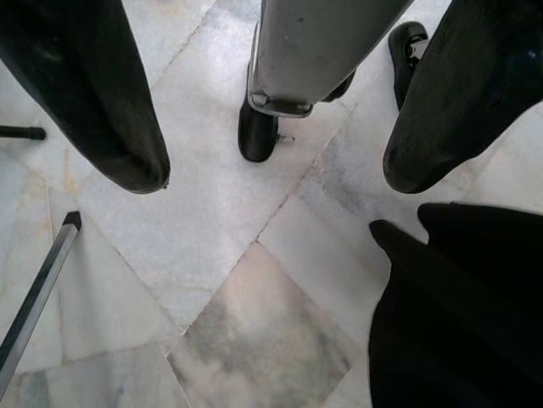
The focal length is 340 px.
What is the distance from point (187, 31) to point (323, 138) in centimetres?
31.1

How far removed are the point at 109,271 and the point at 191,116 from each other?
12.96 inches

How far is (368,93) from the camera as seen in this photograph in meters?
0.610

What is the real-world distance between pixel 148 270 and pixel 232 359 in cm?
23.4

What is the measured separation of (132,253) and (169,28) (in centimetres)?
41.7

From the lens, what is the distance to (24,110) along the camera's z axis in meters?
0.615

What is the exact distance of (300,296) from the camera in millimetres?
638

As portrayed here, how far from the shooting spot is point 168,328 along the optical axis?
638 millimetres

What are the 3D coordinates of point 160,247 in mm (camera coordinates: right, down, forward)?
(-209, 71, 627)

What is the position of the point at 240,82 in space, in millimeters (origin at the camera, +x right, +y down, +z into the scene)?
(-57, -230, 603)

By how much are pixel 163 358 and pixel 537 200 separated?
0.777 m

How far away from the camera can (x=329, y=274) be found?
63.5 cm

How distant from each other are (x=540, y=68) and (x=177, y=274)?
631 millimetres

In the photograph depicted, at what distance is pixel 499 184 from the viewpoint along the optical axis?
2.054ft

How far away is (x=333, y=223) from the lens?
0.628 metres

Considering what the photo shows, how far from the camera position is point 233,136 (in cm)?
61.2

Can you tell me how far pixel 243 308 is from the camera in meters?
0.638

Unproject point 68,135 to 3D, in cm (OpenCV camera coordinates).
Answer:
(-4.2, -1.5, 6.8)
